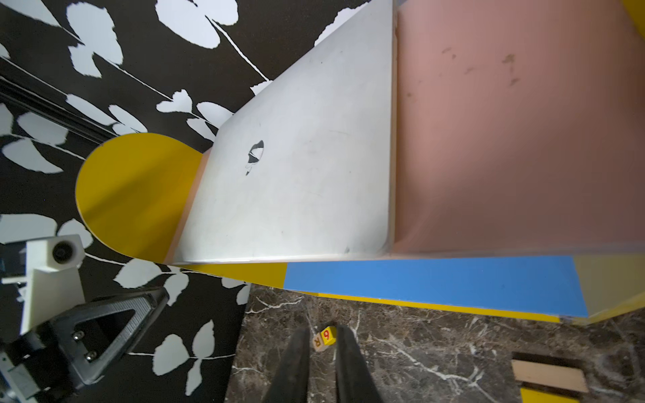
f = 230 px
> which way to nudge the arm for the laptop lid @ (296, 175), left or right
Left
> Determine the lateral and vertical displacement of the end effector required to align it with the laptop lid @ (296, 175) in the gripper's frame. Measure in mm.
20 millimeters left / 28 millimeters up
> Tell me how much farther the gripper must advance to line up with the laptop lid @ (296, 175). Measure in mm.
About 112 millimeters
